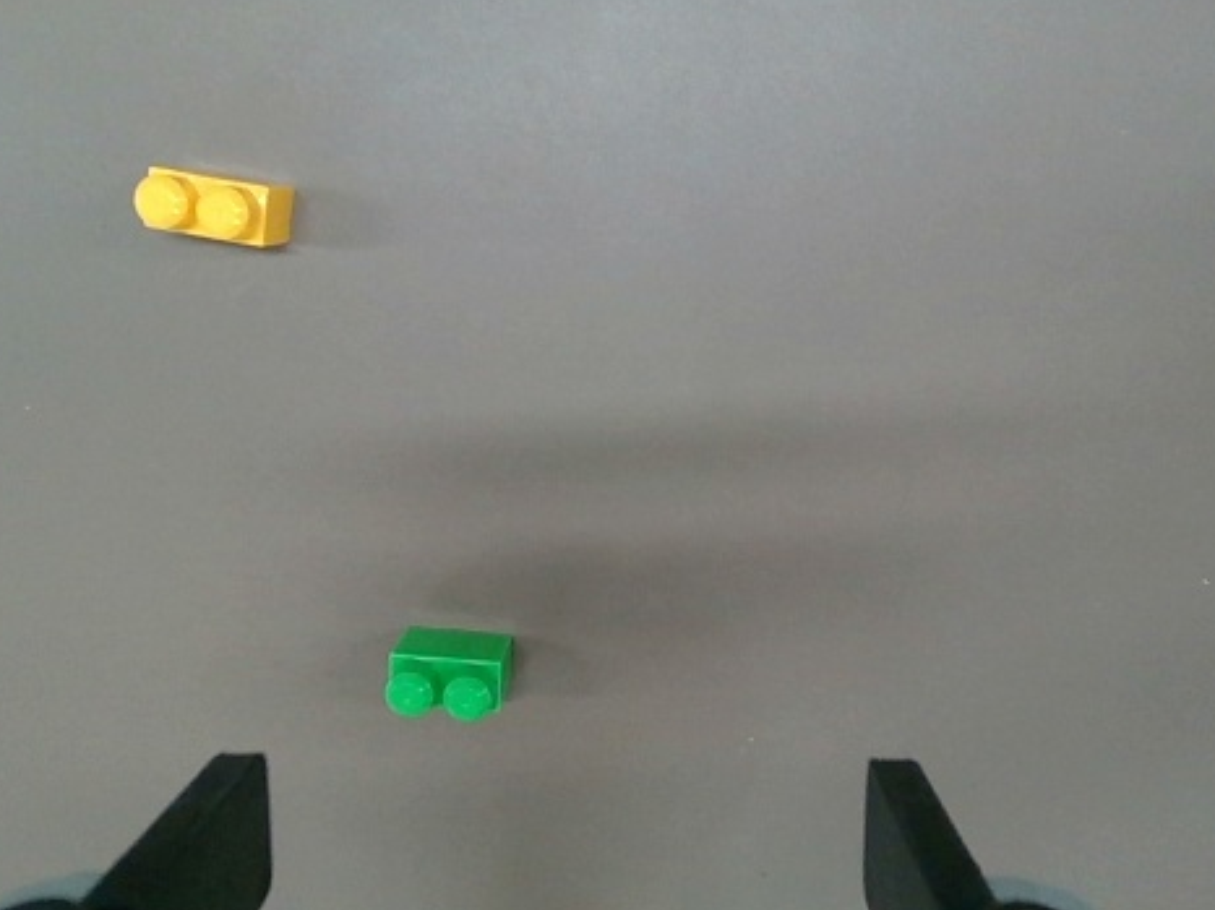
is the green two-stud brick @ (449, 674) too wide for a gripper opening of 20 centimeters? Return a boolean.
False

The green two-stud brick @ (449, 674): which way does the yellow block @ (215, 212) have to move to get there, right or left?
Right.

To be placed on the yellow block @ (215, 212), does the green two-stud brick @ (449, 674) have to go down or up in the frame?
Up.

